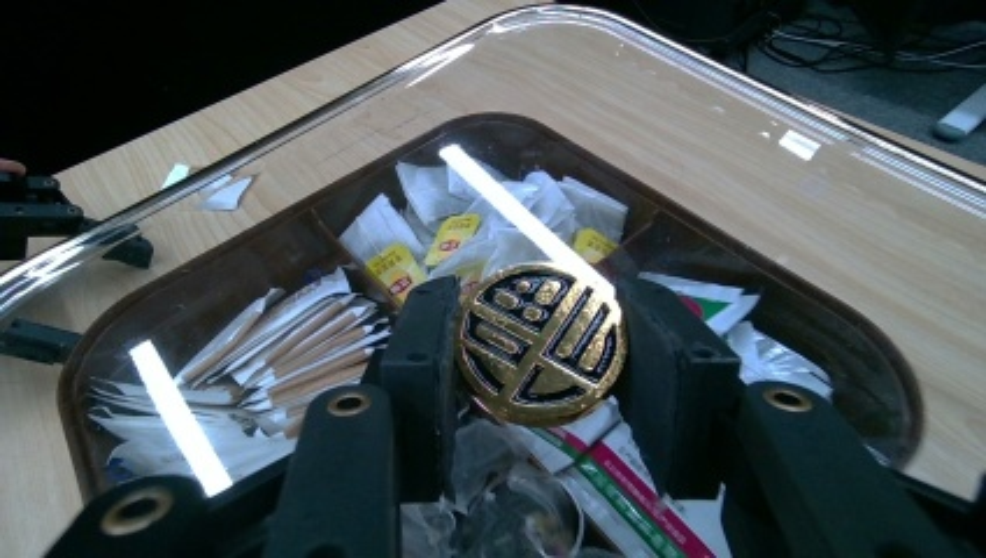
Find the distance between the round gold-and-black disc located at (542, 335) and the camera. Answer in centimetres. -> That's 8.3 cm.
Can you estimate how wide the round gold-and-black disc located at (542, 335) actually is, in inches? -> Looks like 1.1 in.
